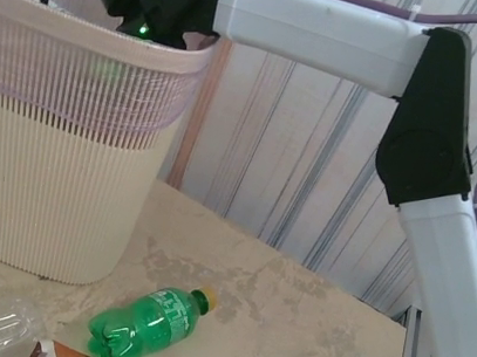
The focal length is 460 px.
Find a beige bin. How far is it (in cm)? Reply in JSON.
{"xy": [68, 105], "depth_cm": 40.0}
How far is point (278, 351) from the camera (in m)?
0.58
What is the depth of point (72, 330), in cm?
49.5
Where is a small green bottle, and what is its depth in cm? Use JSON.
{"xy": [142, 328], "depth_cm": 46.1}
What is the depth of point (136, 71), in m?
0.38
